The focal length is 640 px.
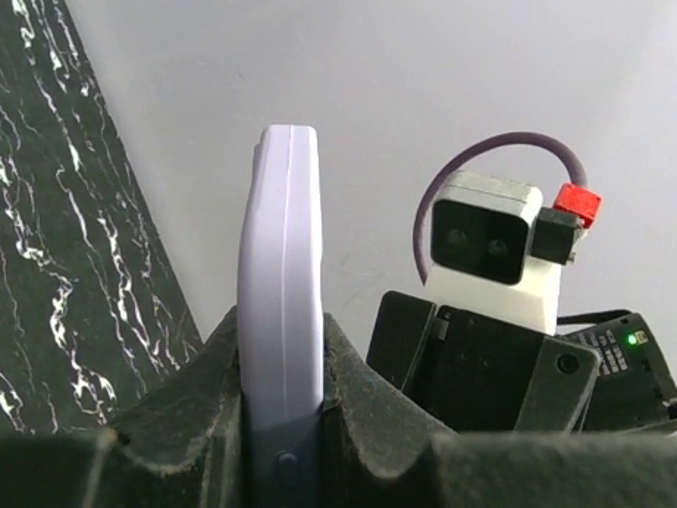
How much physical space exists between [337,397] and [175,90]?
0.715 meters

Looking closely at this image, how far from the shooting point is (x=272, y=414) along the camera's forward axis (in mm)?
93

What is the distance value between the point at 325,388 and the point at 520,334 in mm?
182

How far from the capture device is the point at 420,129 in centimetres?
72.3

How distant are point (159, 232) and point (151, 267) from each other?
0.064m

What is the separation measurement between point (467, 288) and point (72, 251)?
0.417 meters

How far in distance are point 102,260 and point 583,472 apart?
63.0cm

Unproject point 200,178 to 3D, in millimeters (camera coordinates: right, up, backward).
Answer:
(-170, 92, -768)

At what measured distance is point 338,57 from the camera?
71.4cm

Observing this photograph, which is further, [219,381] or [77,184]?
[77,184]

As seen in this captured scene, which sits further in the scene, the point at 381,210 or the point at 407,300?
the point at 381,210

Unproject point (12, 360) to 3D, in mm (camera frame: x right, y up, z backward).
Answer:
(-243, -79, -455)

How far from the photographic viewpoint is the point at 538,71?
27.01 inches

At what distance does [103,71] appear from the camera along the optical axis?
2.377 ft

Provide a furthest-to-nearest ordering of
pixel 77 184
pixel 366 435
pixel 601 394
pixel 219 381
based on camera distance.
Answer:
pixel 77 184, pixel 601 394, pixel 219 381, pixel 366 435

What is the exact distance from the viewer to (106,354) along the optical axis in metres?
0.575

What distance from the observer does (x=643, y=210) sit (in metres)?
0.704

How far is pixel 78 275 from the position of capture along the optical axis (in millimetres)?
566

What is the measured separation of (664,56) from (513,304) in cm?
51.3

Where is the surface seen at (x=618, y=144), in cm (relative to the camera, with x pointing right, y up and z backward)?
(29.5, 11.6, -69.0)

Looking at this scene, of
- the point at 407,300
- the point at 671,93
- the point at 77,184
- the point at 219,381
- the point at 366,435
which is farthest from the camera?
the point at 671,93

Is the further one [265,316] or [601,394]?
[601,394]

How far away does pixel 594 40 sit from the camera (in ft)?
2.191
